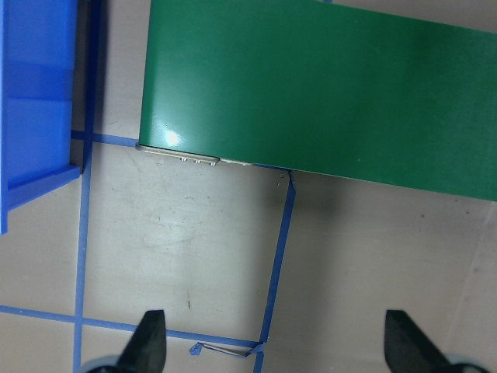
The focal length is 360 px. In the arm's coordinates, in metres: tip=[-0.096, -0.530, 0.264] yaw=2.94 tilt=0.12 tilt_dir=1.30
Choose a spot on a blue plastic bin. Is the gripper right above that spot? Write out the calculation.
Blue plastic bin: pixel (39, 27)
Going straight down, the gripper lands at: (262, 186)
Error right in the image ≈ -0.195 m
Error up in the image ≈ 0.162 m
Image right, in the arm's axes = (cos(yaw), sin(yaw)) = (cos(2.94), sin(2.94)) = (-0.980, 0.200)
Image up, in the arm's axes = (-sin(yaw), cos(yaw)) = (-0.200, -0.980)
Move = error right · image right + error up · image up = -0.195 · (-0.980, 0.200) + 0.162 · (-0.200, -0.980) = (0.159, -0.198) m
Target = tip + move = (-0.096, -0.530) + (0.159, -0.198) = (0.063, -0.728) m
Distance to move = √(0.159² + (-0.198)²) = 0.254 m
Lined up (within 0.02 m)? 0.254 ≥ 0.02, so no
